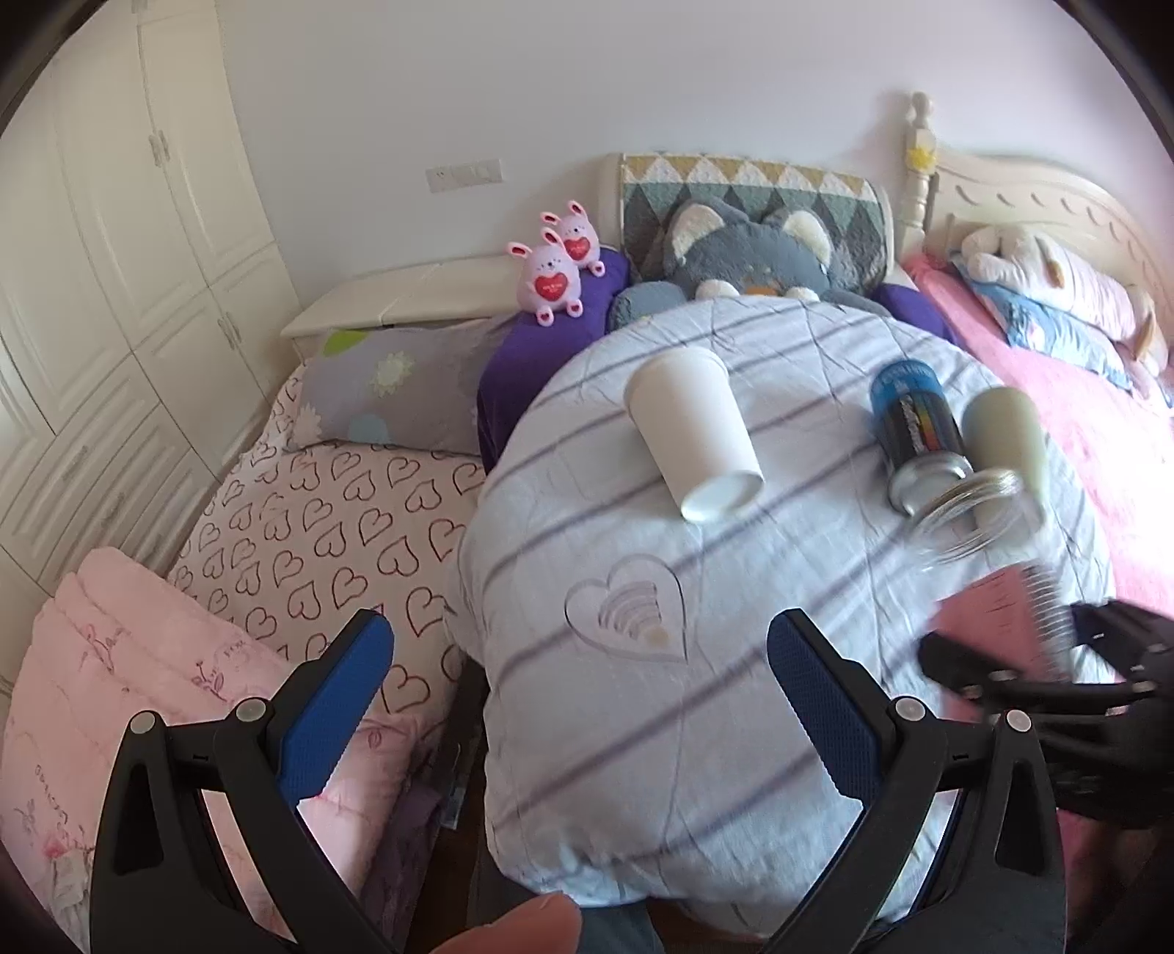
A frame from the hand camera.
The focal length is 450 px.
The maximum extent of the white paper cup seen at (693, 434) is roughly 10.7 cm.
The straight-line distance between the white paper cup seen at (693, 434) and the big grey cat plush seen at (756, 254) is 77.6 cm.
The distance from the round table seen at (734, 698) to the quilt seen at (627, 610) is 7.4 cm.
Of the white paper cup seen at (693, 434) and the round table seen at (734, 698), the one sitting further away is the white paper cup.
